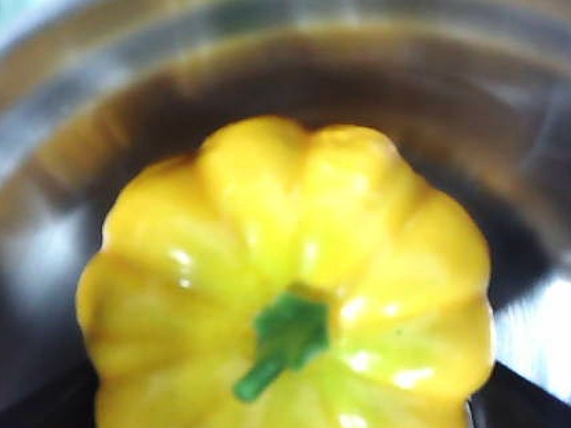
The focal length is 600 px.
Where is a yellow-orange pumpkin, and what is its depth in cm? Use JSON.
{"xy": [290, 323], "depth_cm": 10.1}
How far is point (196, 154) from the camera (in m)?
0.111
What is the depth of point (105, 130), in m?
0.113
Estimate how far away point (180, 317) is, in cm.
10.3
